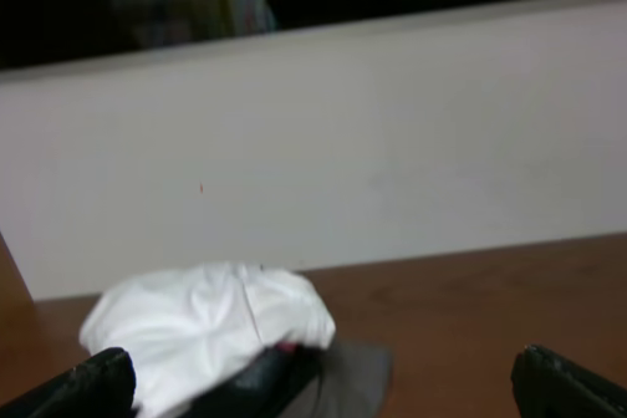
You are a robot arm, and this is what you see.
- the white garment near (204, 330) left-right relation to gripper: left
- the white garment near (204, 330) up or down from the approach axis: down
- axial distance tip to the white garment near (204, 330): 7.7 in
